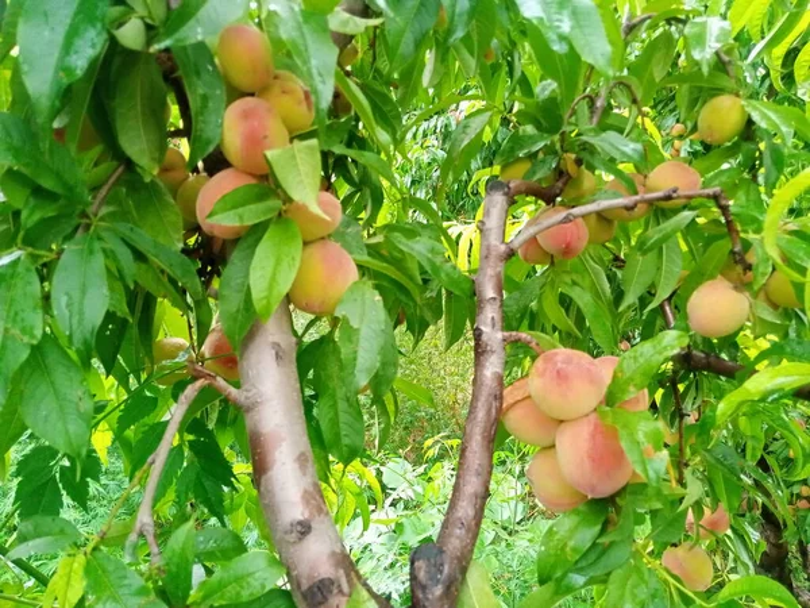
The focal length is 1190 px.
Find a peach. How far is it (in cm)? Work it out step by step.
Position in the image: (593, 457)
Endpoints: (570, 420), (614, 492)
Span in pixels = √((614 - 570)² + (492 - 420)²) = 84 px
Physical span ≈ 6.7 cm
Depth = focal length · physical span / span in pixels = 1190 · 6.7 / 84 = 94.9 cm
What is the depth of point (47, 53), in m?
0.824
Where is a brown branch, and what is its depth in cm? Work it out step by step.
Position in the image: (479, 424)
Endpoints: (443, 607), (508, 189)
Span in pixels = √((508 - 443)² + (607 - 189)²) = 423 px
Physical span ≈ 34.5 cm
Depth = focal length · physical span / span in pixels = 1190 · 34.5 / 423 = 97.1 cm
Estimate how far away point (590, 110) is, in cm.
128.2
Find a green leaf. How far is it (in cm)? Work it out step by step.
Position in the image: (81, 292)
Endpoints: (81, 235), (81, 358)
Span in pixels = 358 - 235 = 123 px
Physical span ≈ 9.3 cm
Depth = focal length · physical span / span in pixels = 1190 · 9.3 / 123 = 90.0 cm
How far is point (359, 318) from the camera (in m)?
0.974
